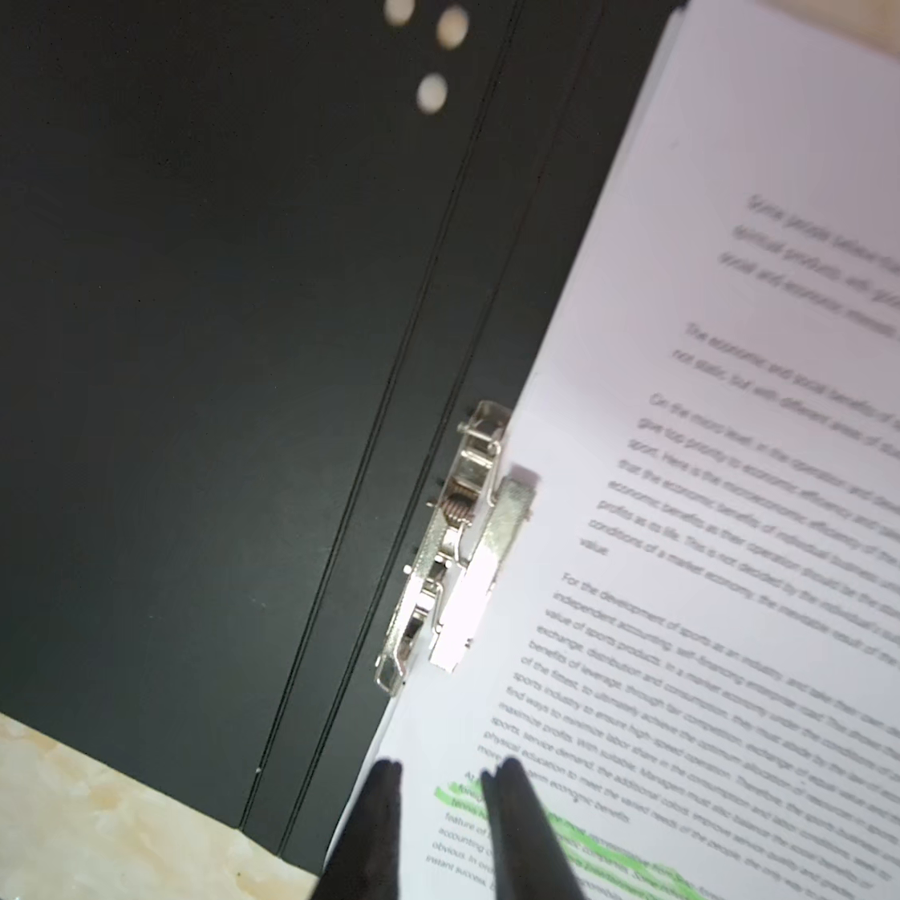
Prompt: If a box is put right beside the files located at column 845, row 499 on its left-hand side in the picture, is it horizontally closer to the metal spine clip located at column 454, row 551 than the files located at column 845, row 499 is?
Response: yes

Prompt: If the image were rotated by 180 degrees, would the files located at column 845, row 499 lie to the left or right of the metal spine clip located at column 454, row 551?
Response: left

